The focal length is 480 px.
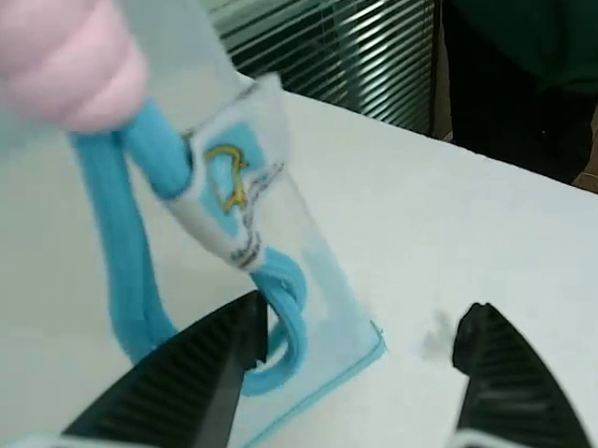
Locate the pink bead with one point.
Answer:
[59, 41]

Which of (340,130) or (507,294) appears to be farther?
(340,130)

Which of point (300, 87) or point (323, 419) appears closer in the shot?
point (323, 419)

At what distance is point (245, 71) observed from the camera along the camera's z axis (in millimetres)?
789

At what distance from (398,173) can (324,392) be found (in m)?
0.214

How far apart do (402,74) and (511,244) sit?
2.539 ft

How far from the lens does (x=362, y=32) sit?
3.040ft

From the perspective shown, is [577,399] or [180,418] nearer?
[180,418]

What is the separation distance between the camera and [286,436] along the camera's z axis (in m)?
0.265

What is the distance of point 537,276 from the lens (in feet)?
1.064

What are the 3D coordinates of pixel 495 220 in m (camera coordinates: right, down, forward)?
(0.148, -0.002, 0.366)

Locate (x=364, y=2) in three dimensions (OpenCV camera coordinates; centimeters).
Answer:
(11.8, -40.4, 89.6)

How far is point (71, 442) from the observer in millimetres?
65

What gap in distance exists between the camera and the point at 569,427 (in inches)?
3.49

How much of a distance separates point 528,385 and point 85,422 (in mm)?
82

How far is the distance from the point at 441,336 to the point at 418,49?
0.865 meters

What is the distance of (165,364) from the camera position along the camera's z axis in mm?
91

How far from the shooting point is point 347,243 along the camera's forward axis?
0.369 metres
